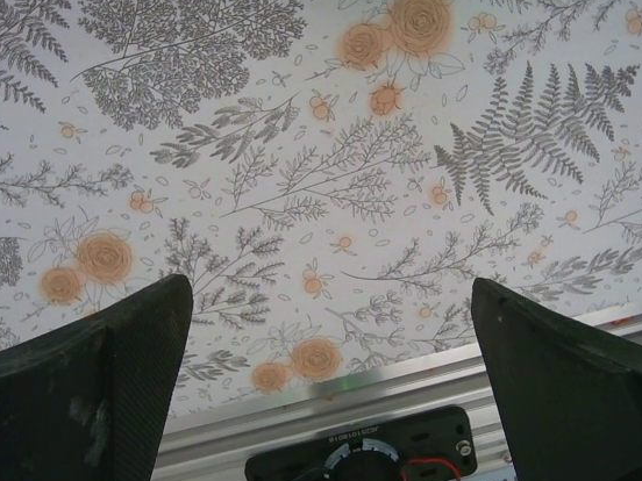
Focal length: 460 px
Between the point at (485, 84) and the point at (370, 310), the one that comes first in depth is the point at (485, 84).
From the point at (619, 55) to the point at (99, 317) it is 14.6 in.
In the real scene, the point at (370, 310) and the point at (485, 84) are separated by 7.5 in, point to point.
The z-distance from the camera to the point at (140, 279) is 13.7 in.
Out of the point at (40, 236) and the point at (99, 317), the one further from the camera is the point at (40, 236).
